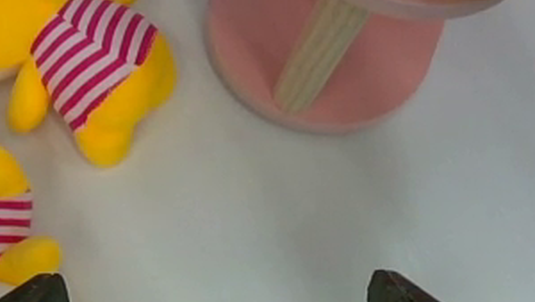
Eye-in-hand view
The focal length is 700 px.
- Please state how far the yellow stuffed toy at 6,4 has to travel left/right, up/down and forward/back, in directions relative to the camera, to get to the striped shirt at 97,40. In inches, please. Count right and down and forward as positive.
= 2.3, 0.9, 0.0
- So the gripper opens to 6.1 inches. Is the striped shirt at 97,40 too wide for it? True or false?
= false
